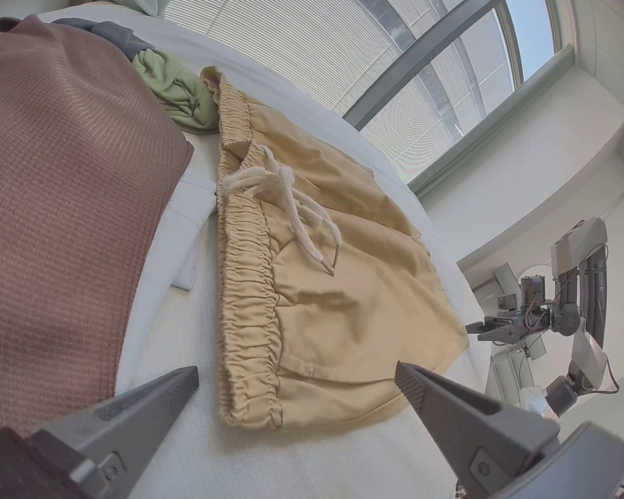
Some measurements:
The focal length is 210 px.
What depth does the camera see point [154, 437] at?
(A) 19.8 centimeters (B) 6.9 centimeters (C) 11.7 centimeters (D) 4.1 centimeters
(D) 4.1 centimeters
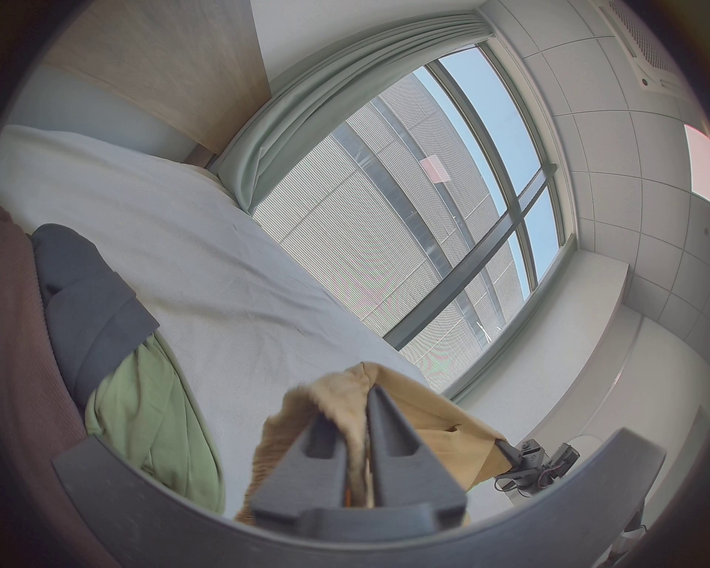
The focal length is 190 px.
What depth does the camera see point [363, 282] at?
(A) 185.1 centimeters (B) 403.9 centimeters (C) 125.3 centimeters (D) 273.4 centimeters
(C) 125.3 centimeters
